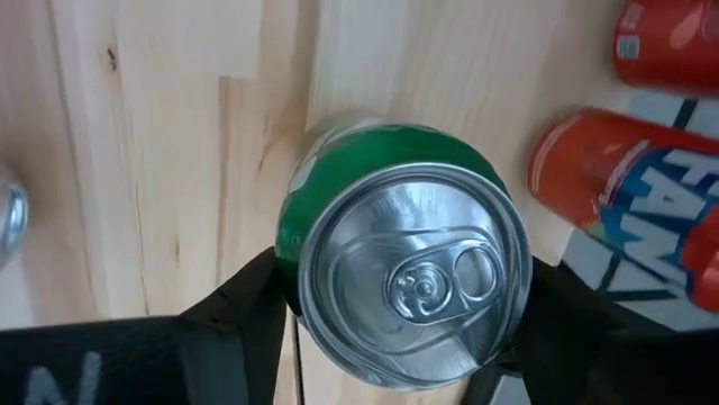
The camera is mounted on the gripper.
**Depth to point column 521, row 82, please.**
19.4 cm.

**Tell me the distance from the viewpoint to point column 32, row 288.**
23.2 cm.

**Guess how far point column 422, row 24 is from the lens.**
17.0 cm.

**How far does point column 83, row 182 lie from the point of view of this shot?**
21.0 cm.

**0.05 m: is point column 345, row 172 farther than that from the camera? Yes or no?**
Yes.

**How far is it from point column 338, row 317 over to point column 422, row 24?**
14.4 cm.

